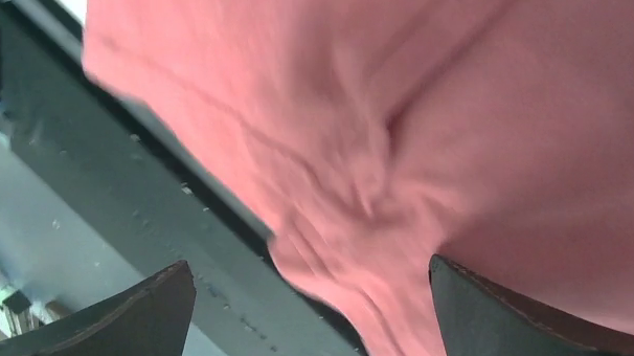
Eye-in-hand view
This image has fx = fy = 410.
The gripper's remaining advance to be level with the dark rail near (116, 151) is 9 centimeters.
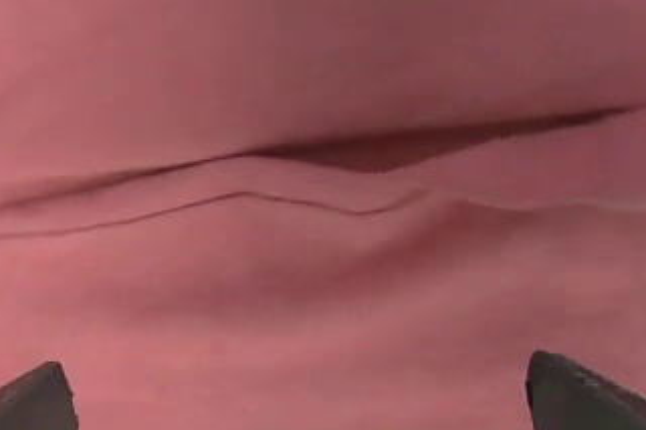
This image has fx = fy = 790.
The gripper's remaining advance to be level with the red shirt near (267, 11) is 9 centimeters.
